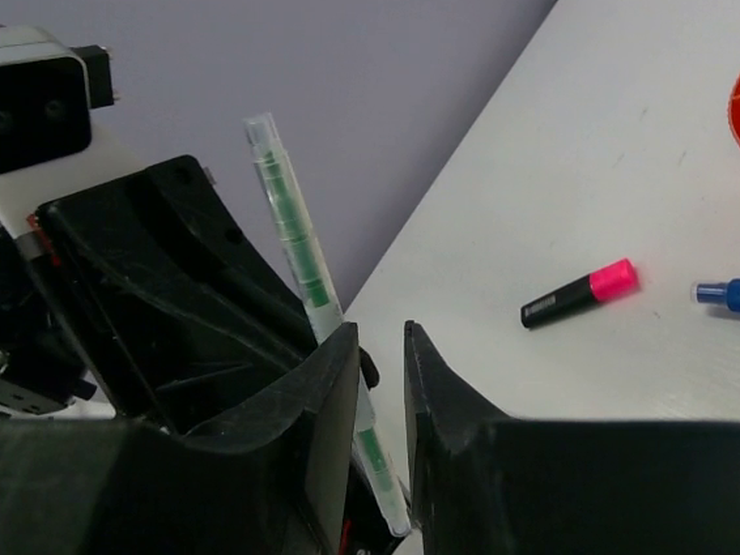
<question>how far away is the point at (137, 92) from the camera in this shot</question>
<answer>24.8 inches.</answer>
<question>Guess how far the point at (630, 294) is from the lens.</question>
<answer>15.5 inches.</answer>
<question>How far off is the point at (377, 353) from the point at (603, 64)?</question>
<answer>17.3 inches.</answer>
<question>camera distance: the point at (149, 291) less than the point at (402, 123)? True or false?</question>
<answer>True.</answer>
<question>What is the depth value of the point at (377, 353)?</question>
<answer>24.9 inches.</answer>
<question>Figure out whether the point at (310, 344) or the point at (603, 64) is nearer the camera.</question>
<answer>The point at (310, 344).</answer>
